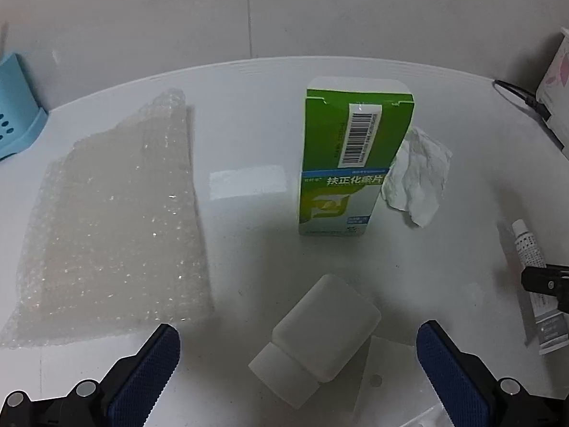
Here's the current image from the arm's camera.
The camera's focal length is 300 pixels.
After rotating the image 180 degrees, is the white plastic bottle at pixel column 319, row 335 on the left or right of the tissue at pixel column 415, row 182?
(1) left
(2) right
2
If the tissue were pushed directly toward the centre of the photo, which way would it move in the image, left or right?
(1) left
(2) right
1
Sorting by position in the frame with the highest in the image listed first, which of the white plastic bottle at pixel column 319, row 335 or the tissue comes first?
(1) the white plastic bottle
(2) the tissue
2
